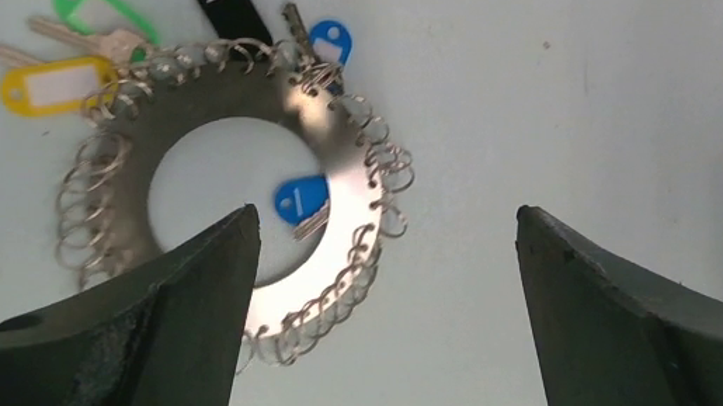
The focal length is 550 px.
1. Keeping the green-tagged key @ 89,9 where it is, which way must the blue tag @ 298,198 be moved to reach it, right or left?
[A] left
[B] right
A
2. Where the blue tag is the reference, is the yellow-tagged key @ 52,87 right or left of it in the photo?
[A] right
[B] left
B
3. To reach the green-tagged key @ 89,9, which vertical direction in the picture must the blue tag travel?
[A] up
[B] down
A
